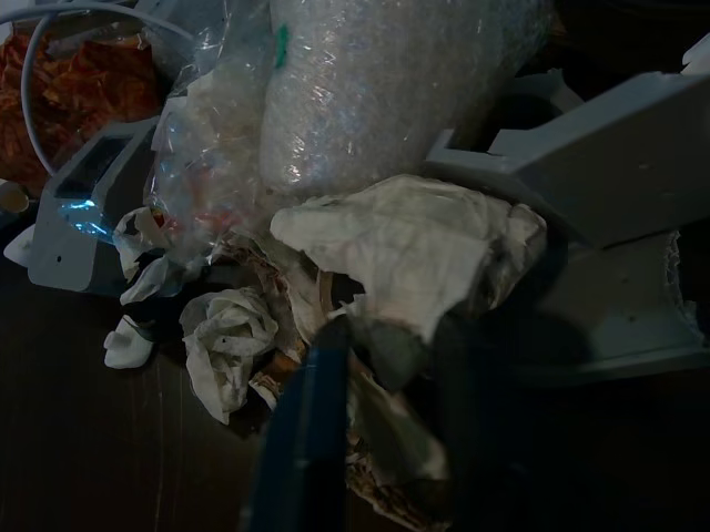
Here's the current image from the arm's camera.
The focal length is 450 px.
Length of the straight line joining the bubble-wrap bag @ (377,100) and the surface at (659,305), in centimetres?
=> Close to 9.1 centimetres.
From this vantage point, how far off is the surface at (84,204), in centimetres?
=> Around 18.6 centimetres.
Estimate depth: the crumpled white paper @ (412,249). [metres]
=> I'd say 0.106 metres.
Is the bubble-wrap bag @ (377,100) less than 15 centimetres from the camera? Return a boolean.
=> true
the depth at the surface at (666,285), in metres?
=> Close to 0.114 metres.
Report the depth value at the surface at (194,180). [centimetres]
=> I'd say 16.6 centimetres.
